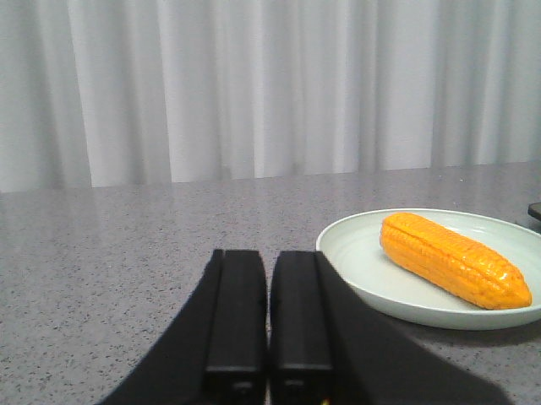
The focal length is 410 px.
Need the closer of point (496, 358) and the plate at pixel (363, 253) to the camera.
point (496, 358)

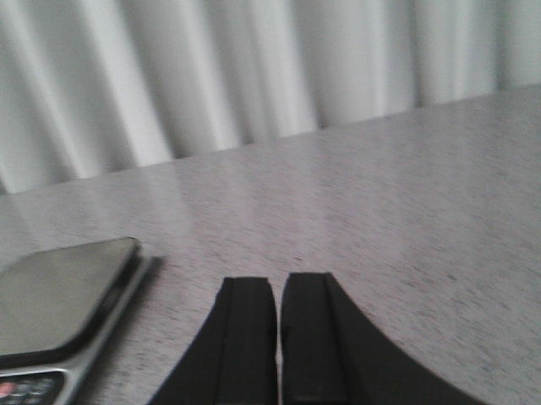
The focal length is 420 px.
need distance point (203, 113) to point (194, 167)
0.102 m

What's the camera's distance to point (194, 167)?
0.663 m

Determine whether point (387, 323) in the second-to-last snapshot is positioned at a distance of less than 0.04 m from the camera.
no

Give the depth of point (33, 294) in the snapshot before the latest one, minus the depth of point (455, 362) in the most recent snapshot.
0.109 m

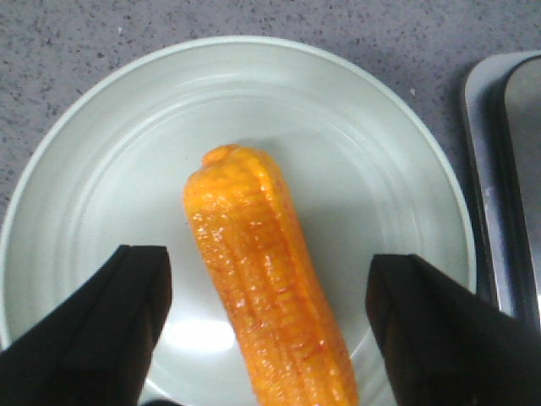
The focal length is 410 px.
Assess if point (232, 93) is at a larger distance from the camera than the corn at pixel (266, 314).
yes

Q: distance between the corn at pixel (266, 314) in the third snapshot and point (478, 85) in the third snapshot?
0.138 m

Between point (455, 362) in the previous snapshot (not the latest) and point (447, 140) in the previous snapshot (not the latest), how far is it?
0.345 m

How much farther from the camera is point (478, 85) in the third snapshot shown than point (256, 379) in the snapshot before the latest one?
0.118 m

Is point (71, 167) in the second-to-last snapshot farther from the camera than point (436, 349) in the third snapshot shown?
yes

